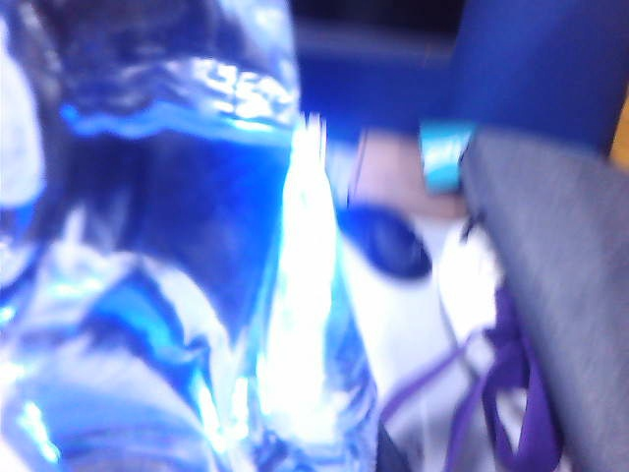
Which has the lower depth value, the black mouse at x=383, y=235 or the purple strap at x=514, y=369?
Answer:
the purple strap
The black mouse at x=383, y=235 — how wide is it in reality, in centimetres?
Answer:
5.2 centimetres
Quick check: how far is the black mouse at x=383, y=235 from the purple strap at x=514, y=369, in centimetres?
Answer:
18.9 centimetres
